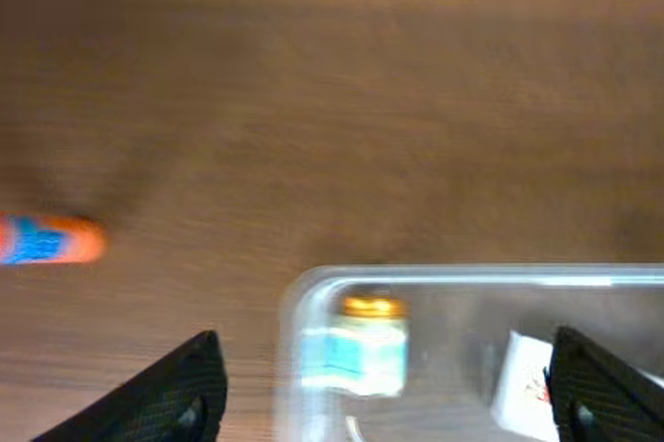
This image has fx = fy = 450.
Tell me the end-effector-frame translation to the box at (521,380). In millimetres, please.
right by 72 mm / down by 130 mm / forward by 107 mm
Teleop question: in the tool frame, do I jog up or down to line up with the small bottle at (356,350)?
down
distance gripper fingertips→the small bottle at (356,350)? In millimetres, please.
149 mm
